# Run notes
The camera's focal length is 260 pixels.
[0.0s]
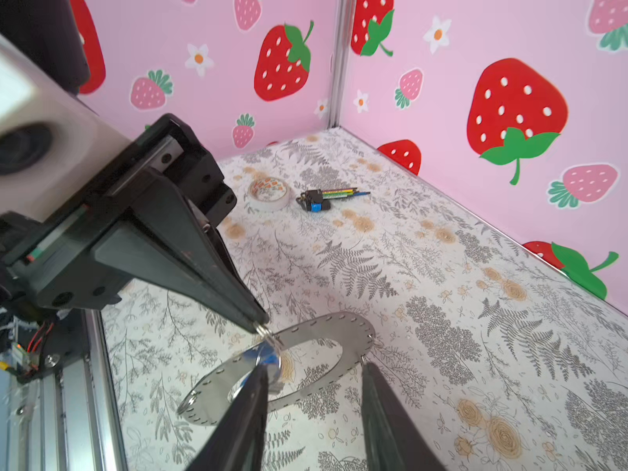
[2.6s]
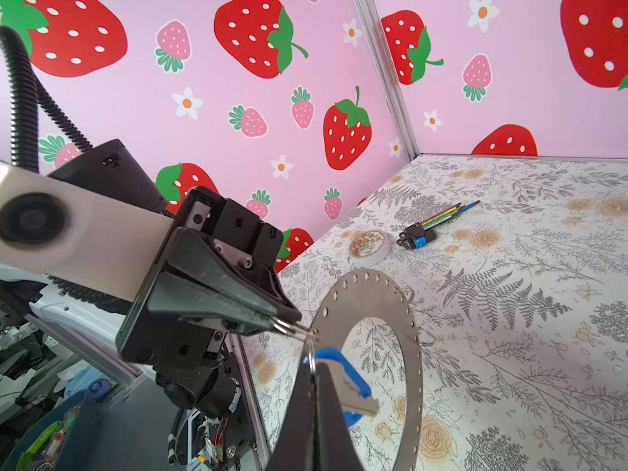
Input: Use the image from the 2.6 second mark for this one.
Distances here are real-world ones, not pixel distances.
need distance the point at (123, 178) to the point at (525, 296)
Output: roughly 474 mm
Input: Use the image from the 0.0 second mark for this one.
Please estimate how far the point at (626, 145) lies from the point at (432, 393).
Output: They're about 469 mm apart.
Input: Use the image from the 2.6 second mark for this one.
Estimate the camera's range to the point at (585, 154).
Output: Close to 507 mm.
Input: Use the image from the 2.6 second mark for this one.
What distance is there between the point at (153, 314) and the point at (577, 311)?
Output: About 442 mm apart.
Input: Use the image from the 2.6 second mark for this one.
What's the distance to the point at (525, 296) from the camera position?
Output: It's roughly 359 mm from the lens.
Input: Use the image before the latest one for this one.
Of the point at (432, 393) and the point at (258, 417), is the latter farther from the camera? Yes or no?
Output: No.
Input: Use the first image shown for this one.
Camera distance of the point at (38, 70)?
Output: 65 mm or so.
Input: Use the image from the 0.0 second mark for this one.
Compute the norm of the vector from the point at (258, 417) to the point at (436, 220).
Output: 586 mm or so.
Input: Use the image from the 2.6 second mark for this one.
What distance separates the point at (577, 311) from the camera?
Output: It's roughly 318 mm from the lens.
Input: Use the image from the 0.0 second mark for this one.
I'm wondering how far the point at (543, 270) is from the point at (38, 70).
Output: 684 mm
